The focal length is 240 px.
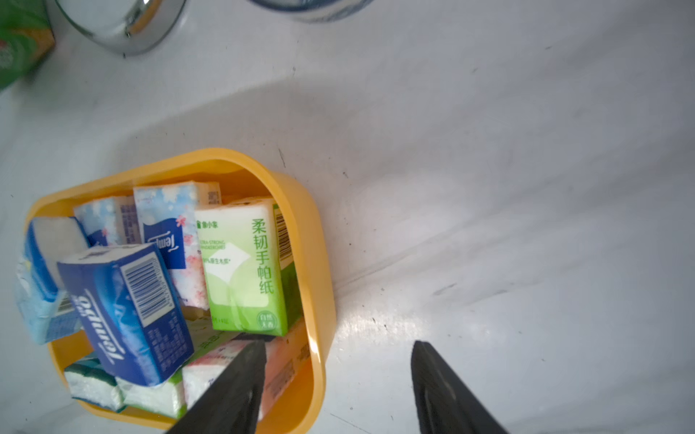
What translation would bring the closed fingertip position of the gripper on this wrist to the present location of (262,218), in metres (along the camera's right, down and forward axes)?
(-0.041, -0.050, 0.035)

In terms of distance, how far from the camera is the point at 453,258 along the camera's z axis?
159mm

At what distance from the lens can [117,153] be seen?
0.233 metres

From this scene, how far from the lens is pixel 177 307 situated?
0.489 feet

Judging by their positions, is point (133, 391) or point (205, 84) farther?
point (205, 84)

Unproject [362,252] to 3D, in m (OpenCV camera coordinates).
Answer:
(0.018, 0.024, 0.176)

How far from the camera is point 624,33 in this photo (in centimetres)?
12.2

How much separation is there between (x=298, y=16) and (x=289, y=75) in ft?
0.116

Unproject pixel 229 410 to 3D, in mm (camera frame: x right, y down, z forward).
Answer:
(-30, 50, 68)

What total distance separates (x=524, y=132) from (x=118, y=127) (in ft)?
1.074

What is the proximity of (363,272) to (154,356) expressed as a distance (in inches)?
5.21

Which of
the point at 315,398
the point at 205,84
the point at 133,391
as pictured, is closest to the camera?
the point at 315,398

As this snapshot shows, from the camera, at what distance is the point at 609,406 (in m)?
0.145

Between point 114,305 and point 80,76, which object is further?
point 80,76

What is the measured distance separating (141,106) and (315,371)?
9.93 inches

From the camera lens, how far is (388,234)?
16.9cm

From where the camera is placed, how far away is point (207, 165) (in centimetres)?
13.5

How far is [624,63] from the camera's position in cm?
12.3

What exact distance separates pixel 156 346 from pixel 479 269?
19.6 cm

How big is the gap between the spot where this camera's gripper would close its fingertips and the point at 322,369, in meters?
0.028

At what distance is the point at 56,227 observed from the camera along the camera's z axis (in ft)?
0.521

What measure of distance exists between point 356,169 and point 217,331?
140 millimetres

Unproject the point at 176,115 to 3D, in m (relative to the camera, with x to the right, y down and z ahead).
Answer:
(-0.139, -0.081, 0.208)

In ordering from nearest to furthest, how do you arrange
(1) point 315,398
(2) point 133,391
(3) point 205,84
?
(1) point 315,398, (2) point 133,391, (3) point 205,84

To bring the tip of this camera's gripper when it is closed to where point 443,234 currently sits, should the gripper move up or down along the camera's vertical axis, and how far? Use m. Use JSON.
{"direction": "up", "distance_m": 0.040}

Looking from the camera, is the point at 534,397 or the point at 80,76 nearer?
the point at 534,397

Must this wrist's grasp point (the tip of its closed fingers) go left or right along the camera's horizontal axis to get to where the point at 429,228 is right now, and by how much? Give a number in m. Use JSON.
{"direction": "right", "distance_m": 0.059}
